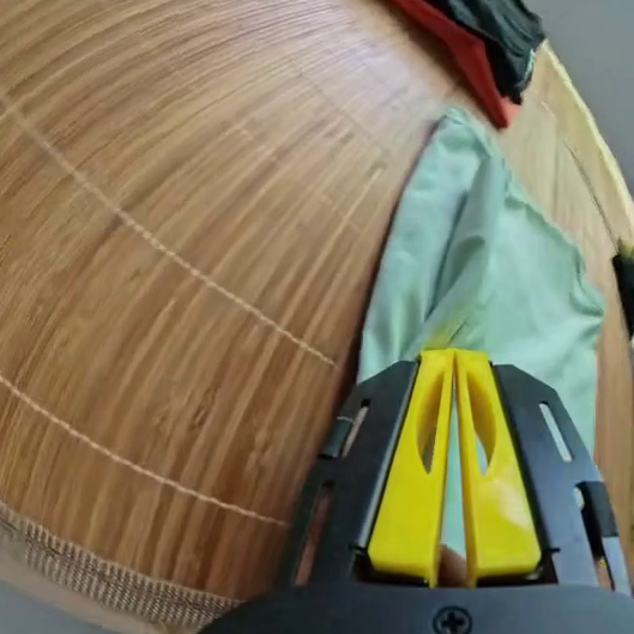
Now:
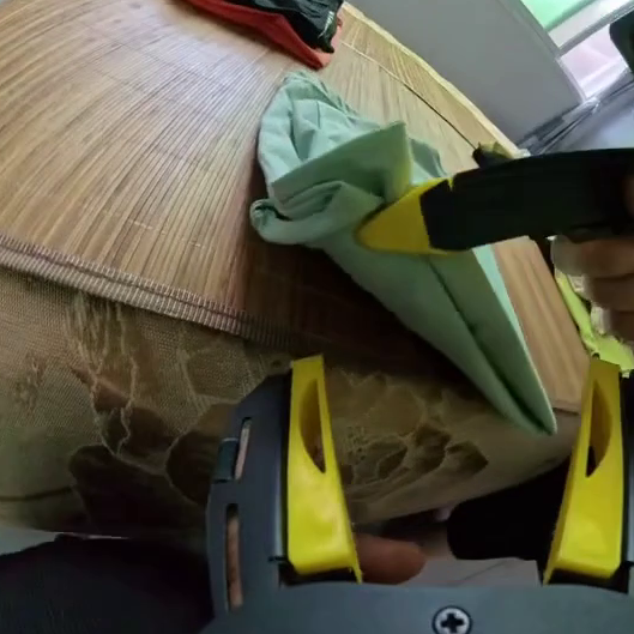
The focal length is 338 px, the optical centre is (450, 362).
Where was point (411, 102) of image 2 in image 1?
[574, 178]
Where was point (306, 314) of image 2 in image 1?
hidden
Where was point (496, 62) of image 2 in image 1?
out of view
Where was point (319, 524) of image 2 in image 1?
moved
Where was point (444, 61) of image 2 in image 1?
[605, 115]
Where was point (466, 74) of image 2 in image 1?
[621, 136]
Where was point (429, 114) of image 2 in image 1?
[588, 200]
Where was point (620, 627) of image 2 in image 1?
on the gripper
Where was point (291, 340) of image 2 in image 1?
hidden
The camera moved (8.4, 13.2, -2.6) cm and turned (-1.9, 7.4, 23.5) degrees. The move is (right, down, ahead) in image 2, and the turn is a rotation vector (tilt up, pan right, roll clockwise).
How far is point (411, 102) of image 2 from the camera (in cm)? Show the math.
In image 1: (574, 178)
Lens distortion: too large to triangulate
Depth by eye ≈ 54.9 cm
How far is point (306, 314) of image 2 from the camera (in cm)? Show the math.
In image 1: hidden, so can't triangulate
Depth by eye ≈ 16.5 cm
